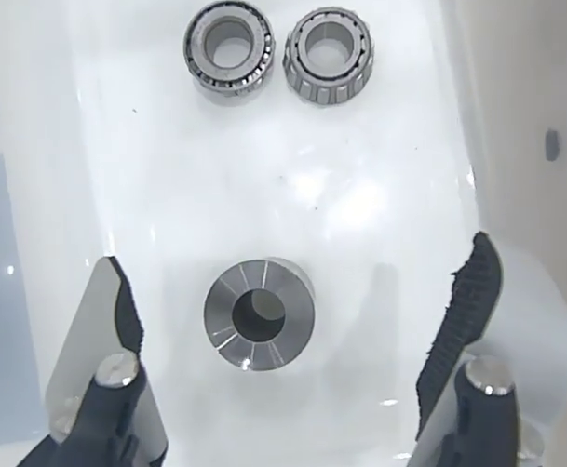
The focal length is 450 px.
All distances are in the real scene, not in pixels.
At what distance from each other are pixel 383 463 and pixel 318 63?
17.7 cm

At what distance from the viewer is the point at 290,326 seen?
146 millimetres

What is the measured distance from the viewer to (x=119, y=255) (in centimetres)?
20.2

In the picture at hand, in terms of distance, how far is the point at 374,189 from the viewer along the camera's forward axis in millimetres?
194

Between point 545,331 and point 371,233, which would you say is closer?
point 545,331

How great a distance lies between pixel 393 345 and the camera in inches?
7.53

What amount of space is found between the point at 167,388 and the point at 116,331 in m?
0.115

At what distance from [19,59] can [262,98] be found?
11.3cm

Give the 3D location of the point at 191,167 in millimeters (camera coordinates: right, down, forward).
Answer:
(-42, -29, 201)

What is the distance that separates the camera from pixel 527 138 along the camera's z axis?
0.153 meters

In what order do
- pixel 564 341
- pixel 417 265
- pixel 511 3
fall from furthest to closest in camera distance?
1. pixel 417 265
2. pixel 511 3
3. pixel 564 341

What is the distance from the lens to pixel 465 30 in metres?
0.187

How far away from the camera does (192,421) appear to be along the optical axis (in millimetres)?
197

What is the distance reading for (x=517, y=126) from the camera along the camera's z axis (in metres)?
0.158

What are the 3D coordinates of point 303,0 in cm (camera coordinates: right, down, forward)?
(0.8, -10.3, 19.9)

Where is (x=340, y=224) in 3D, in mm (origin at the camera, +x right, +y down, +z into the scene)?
(24, -3, 195)

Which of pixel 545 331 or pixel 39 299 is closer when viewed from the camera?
pixel 545 331

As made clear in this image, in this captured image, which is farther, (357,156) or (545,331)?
(357,156)

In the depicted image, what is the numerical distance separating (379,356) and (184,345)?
0.285 ft

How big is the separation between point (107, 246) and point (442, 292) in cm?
15.1

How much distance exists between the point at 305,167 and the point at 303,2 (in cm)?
7.4

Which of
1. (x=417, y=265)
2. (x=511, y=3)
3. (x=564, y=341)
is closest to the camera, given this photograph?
(x=564, y=341)

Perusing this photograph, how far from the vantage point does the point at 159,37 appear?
0.670 ft
